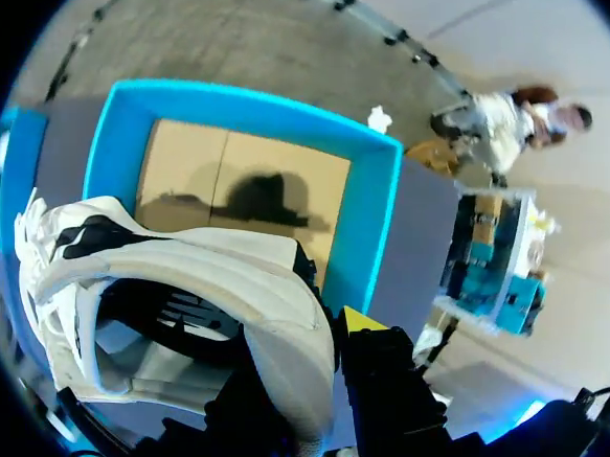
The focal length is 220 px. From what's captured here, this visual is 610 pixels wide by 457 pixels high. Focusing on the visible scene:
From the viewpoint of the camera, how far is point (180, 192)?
30.8 centimetres

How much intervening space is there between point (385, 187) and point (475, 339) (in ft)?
6.294

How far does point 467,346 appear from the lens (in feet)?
4.232

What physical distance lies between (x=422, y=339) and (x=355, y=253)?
165.8 centimetres

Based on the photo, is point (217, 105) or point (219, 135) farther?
point (219, 135)

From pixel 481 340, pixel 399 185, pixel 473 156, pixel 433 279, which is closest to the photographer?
pixel 399 185

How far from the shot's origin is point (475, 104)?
80.5cm

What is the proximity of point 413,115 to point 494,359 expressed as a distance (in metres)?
1.963

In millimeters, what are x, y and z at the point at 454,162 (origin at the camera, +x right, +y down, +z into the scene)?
(900, -406, 1072)

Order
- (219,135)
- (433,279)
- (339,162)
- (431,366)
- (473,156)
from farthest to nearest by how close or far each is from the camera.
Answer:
(431,366)
(473,156)
(433,279)
(339,162)
(219,135)

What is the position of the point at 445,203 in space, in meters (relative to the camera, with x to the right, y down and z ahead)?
(0.329, -0.060, 0.442)

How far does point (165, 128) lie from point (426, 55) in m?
1.905

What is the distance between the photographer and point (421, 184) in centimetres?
41.7

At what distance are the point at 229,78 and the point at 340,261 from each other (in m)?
1.164

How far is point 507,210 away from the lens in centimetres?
83.7

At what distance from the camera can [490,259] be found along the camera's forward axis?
0.889 metres

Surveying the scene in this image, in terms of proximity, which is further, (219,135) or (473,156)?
(473,156)

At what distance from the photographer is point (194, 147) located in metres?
0.301

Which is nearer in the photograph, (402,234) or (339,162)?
(339,162)

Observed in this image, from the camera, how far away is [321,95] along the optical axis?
1.086 meters

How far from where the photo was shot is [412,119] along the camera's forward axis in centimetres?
124.7

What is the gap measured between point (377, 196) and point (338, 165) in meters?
0.117

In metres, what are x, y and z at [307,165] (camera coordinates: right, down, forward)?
(0.002, -0.102, 0.350)
